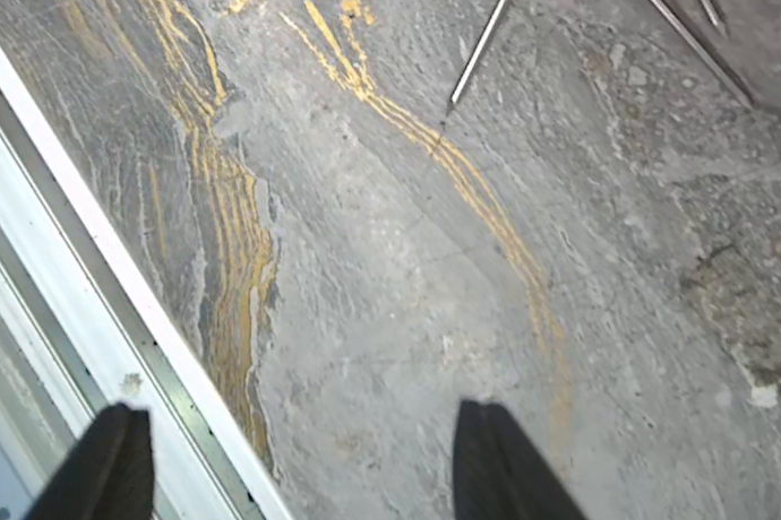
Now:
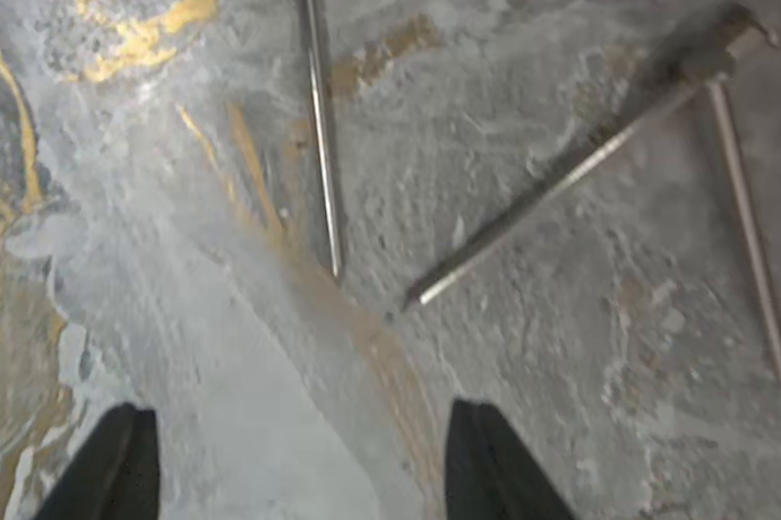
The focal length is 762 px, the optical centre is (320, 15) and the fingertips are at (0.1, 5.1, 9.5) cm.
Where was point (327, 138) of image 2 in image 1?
[364, 7]
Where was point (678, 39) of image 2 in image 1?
out of view
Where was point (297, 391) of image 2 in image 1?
[404, 200]
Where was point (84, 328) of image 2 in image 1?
[266, 181]
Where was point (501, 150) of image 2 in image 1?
out of view
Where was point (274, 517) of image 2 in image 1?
[422, 318]
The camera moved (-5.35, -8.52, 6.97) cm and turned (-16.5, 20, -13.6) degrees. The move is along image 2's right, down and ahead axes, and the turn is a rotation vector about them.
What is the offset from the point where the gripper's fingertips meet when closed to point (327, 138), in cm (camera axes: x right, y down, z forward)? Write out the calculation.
In image 1: (364, 7)
Lens distortion: small
Corrected for the turn = (364, 7) rotated by (16.5, -20, 13.6) degrees = (117, -247)
Parallax in y = -247 − 138 = -385 px
Pixels from centre = -247 − 15 = -262 px
Depth = (focal length × move down − pixels from centre × move ahead) / parallax = (762 × (-8.52) − (-262) × 6.97) / (-385) = (-6492.24 − (-1826.14)) / (-385) = -4666.1 / (-385) = 12.1 cm
Right of the camera ≈ 0.1 cm
Down from the camera ≈ 1.8 cm
Offset = (right, down, depth) − fingertips = (0.1, 1.8, 12.1) − (0.1, 5.1, 9.5) = (0.0, -3.3, 2.6) cm
Between the fingers? no
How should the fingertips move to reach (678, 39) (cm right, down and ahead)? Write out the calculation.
In image 1: out of view, so can't triangulate
Depth ≈ 11.8 cm
Right of the camera = (x − centre x) × depth / focal length = (678 − 320) × 11.8 / 762 = 5.5 cm
Down from the camera = (y − centre y) × depth / focal length = (39 − 15) × 11.8 / 762 = 0.4 cm
Offset = (right, down, depth) − fingertips = (5.5, 0.4, 11.8) − (0.1, 5.1, 9.5) = (5.4, -4.7, 2.3) cm
Between the fingers? no
